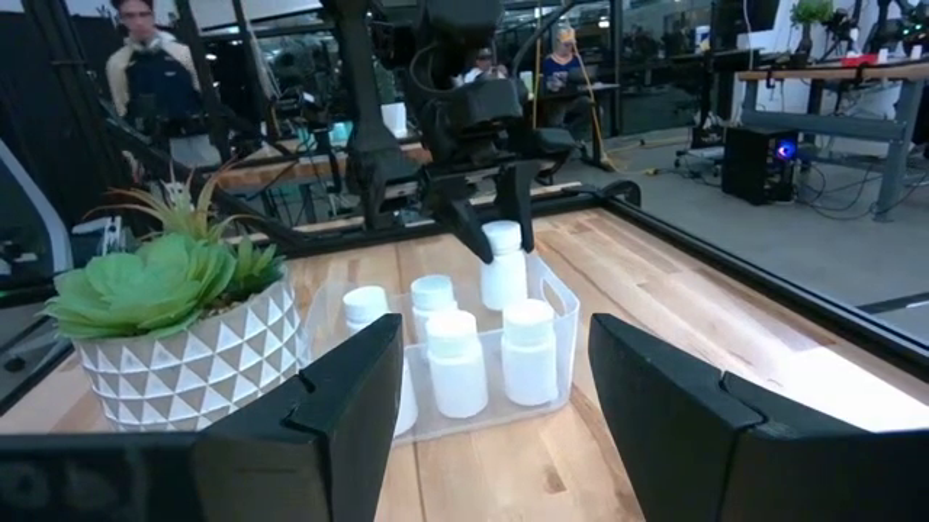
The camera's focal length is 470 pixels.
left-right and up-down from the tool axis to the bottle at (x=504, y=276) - right by 0.9 in, down by 3.8 in
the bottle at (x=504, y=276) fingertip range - 11.4 in
